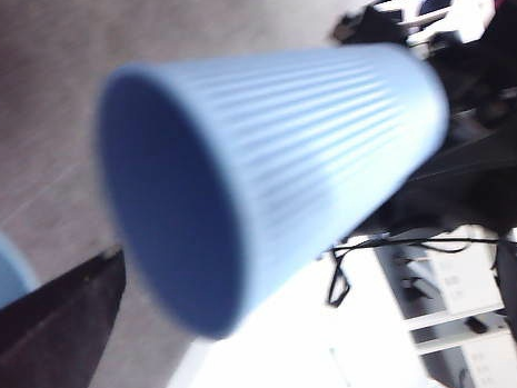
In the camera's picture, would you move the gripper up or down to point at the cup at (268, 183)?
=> Up, in its own frame.
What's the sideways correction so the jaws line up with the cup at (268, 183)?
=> From here, 0.9 cm to the left.
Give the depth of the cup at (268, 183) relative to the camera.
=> It's roughly 10.0 cm from the lens.
